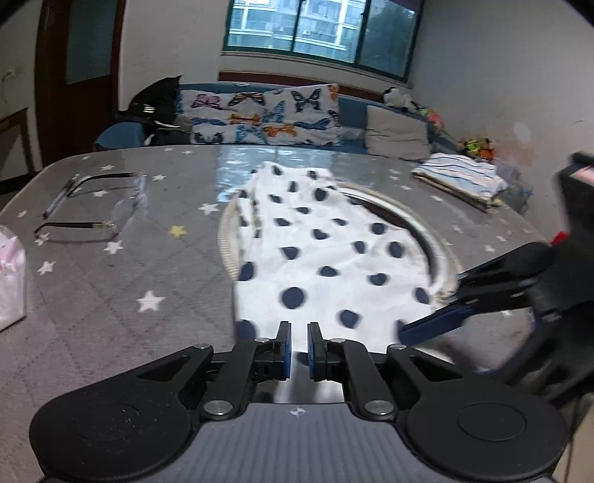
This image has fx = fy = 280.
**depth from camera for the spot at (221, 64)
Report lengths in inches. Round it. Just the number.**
76

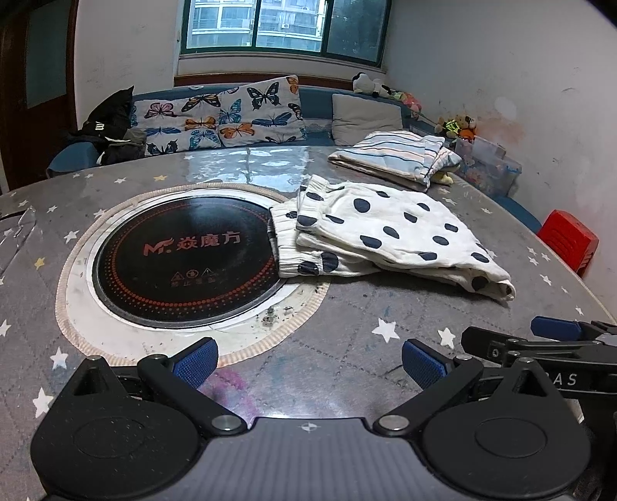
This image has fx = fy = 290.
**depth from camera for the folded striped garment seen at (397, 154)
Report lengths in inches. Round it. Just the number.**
20

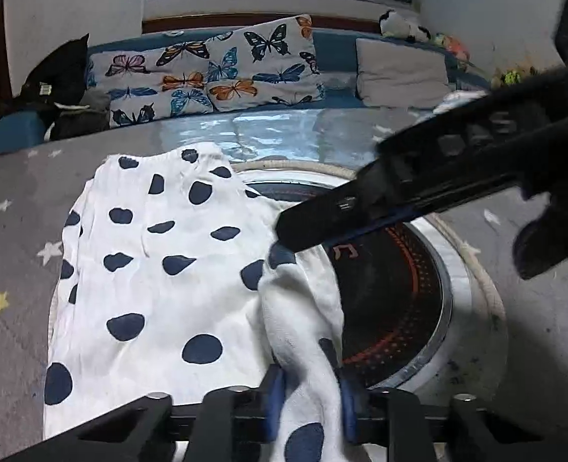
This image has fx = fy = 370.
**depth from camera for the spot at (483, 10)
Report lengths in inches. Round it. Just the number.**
75

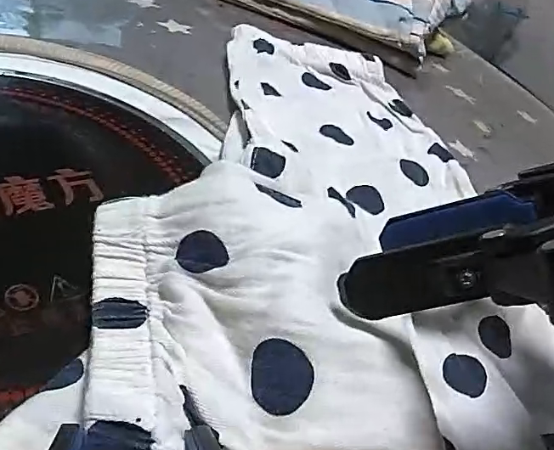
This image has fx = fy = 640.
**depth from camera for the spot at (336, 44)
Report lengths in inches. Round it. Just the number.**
20

